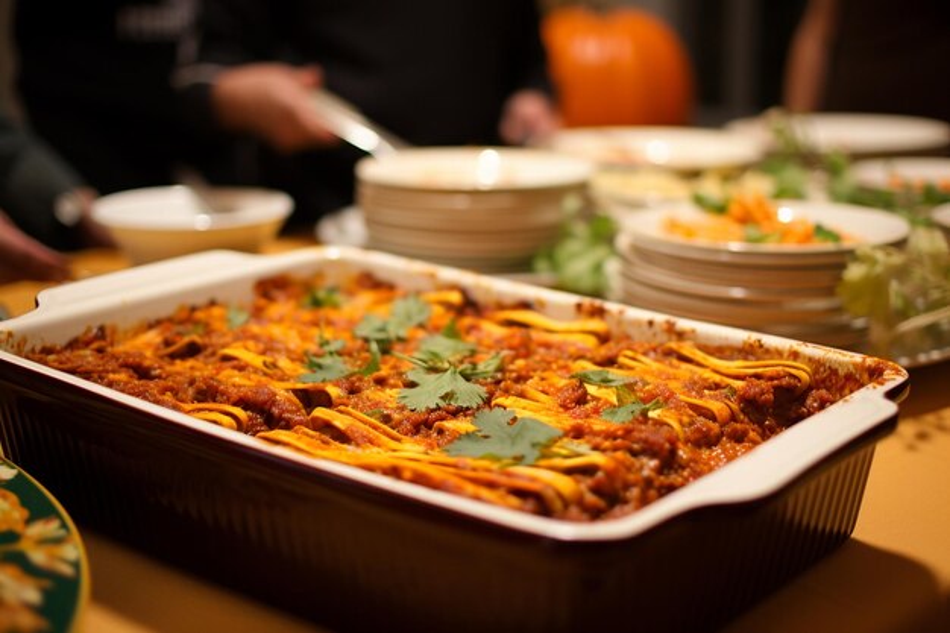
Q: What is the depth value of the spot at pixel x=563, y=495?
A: 76.0 centimetres
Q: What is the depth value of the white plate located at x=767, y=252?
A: 99.5 centimetres
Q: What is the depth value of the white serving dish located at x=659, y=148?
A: 148.1 centimetres
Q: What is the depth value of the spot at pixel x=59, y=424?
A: 85.0 centimetres
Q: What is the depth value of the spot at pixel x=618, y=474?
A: 78.0 centimetres
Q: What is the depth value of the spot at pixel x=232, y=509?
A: 79.2 centimetres
